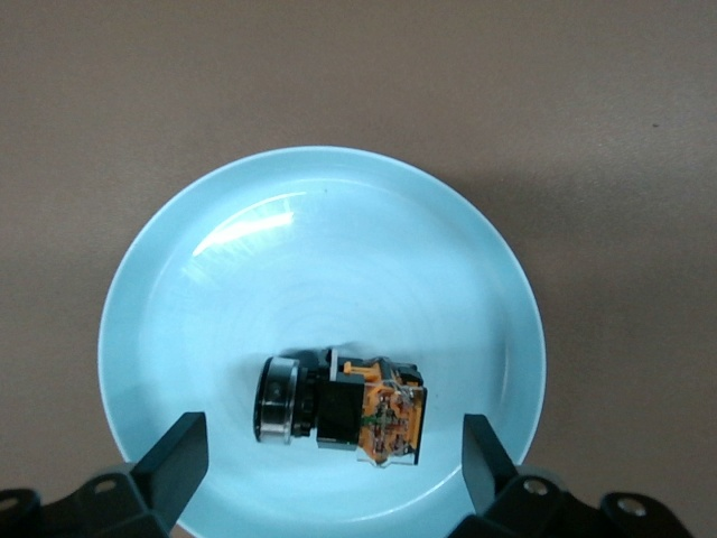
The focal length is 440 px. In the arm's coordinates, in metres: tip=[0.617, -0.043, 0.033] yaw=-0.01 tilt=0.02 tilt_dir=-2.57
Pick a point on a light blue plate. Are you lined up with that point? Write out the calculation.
Light blue plate: pixel (297, 247)
Going straight down, the gripper lands at: (336, 427)
Offset right in the image ~ -0.018 m
Offset up in the image ~ 0.072 m
Image right, in the arm's axes = (cos(yaw), sin(yaw)) = (cos(-0.01), sin(-0.01)) = (1.000, -0.010)
Image up, in the arm's axes = (-sin(yaw), cos(yaw)) = (0.010, 1.000)
Move = offset right * image right + offset up * image up = -0.018 * (1.000, -0.010) + 0.072 * (0.010, 1.000) = (-0.017, 0.072) m
Target = tip + move = (0.617, -0.043) + (-0.017, 0.072) = (0.600, 0.029) m
Length of the move = sqrt((-0.017)**2 + 0.072**2) = 0.074 m
Lined up (within 0.02 m)? 0.074 >= 0.02, so no
